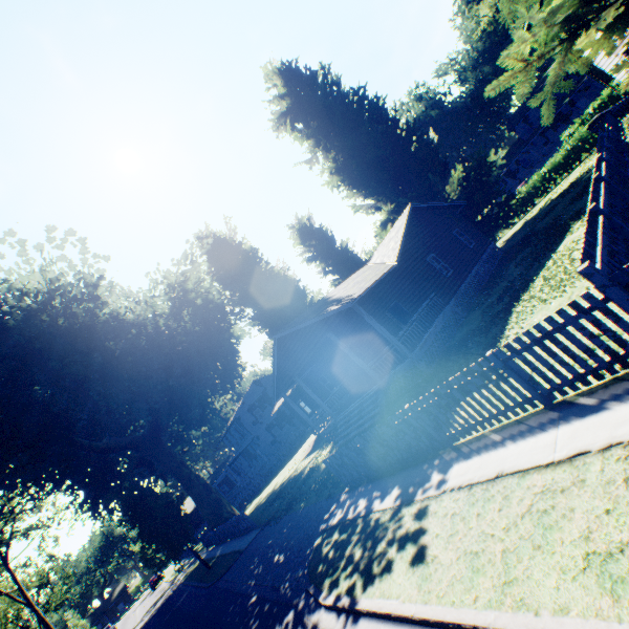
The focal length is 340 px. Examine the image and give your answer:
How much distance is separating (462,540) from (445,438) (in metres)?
2.88

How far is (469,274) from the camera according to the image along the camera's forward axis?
20.4 metres

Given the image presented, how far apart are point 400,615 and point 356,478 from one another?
5.92 m

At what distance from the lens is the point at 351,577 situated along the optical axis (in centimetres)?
647

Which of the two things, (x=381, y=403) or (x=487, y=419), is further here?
(x=381, y=403)

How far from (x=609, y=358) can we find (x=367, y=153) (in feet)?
86.8

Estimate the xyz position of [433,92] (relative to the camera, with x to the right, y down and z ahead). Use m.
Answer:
(27.48, -51.15, 78.36)

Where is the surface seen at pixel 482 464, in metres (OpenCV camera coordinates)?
(2.92, 2.61, 5.82)

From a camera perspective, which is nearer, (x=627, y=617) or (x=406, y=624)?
(x=627, y=617)

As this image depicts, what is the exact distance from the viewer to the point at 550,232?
1623cm

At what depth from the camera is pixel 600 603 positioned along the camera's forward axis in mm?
2841

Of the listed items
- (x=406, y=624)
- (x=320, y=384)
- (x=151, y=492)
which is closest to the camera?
(x=406, y=624)

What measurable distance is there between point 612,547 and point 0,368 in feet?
96.4

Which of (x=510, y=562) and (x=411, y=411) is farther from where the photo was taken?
(x=411, y=411)

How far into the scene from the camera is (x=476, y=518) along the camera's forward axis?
4890 millimetres

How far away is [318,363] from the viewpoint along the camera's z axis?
26.4 m

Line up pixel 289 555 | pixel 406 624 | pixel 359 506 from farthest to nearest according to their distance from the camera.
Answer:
1. pixel 289 555
2. pixel 359 506
3. pixel 406 624

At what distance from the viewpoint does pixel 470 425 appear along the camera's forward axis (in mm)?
6907

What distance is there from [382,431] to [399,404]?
6318 millimetres

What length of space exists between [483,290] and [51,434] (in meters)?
27.7

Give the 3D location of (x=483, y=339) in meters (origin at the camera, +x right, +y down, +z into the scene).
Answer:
(5.98, 0.87, 11.88)

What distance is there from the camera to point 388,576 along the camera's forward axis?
554 centimetres

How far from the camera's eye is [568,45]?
378 centimetres
